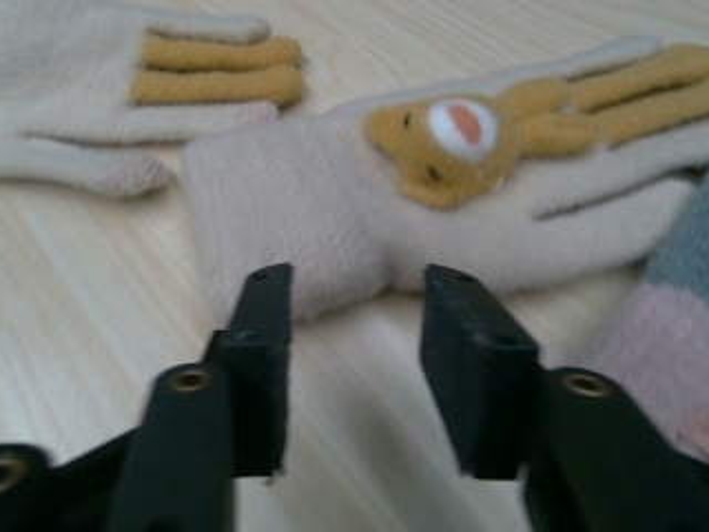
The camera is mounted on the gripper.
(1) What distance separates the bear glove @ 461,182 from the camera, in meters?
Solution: 0.147 meters
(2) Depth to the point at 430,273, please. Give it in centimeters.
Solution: 10.5 centimeters
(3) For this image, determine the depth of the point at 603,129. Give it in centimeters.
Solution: 16.8 centimeters
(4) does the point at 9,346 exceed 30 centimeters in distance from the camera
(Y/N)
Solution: N
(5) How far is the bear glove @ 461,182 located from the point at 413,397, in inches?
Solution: 2.5 inches
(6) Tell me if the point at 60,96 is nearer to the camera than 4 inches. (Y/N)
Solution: N
